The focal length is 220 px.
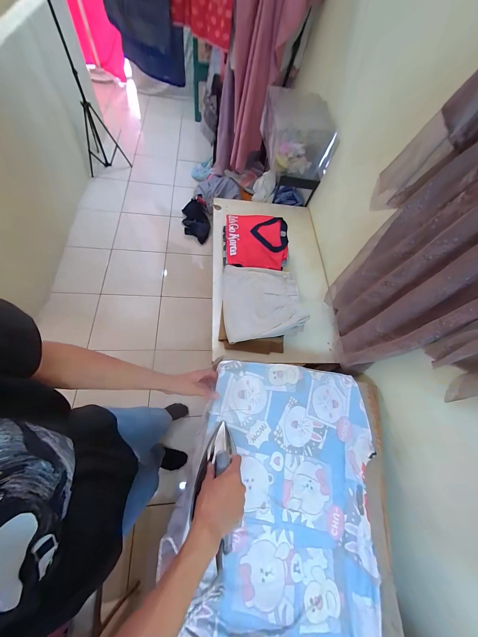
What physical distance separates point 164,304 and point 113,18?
2.034 m

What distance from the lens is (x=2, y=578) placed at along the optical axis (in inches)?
8.27

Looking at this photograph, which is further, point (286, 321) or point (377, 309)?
point (286, 321)

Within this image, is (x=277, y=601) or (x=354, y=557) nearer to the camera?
(x=277, y=601)

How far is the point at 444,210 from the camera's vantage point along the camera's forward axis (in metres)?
0.467

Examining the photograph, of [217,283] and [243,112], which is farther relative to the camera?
[243,112]

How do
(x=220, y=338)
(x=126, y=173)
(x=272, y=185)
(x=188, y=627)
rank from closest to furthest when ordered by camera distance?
(x=188, y=627)
(x=220, y=338)
(x=272, y=185)
(x=126, y=173)

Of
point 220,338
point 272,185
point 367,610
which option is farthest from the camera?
point 272,185

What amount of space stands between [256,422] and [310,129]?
1.127 meters

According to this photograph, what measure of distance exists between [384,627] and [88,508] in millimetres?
634

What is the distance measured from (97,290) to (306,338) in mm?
1545

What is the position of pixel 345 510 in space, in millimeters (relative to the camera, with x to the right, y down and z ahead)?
(254, 458, 537)

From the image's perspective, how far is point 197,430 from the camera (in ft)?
4.279

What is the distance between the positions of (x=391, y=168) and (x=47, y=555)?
3.026ft

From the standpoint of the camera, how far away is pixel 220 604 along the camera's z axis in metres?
0.433

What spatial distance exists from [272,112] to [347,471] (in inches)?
49.78

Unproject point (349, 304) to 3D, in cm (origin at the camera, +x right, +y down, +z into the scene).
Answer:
(38.6, -4.9, 78.8)

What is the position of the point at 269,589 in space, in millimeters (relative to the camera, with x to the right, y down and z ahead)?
(61, 546, 453)

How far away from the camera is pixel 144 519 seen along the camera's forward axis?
1.082m

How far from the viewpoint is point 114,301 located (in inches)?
64.13

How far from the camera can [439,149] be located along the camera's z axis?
470 millimetres

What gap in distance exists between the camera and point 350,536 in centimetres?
51.6

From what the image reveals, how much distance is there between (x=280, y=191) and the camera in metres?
1.160
